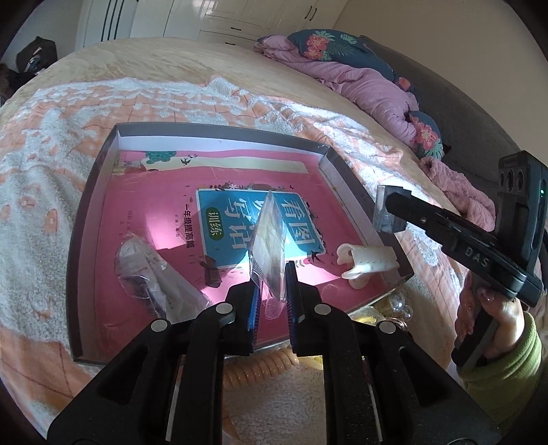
Q1. The point at (x=111, y=233) — depth, in cm? Roughly is fine.
A1. 14 cm

Q2. The point at (x=129, y=312) — depth, in cm? Roughly is fine.
A2. 11 cm

Q3. The point at (x=203, y=337) — depth, in cm? Roughly is fine.
A3. 6 cm

Q4. The point at (x=128, y=246) — depth, in cm? Roughly is fine.
A4. 11 cm

Q5. The point at (x=214, y=165) — depth, in cm? Roughly is fine.
A5. 23 cm

Q6. The point at (x=288, y=152) — depth, in cm? Roughly is fine.
A6. 30 cm

Q7. At what distance from the camera does the point at (x=352, y=237) appear, in cm? Roughly is fine.
A7. 25 cm

Q8. The point at (x=203, y=337) is how far from the point at (x=352, y=237), in cm? Roughly is fine.
A8. 23 cm

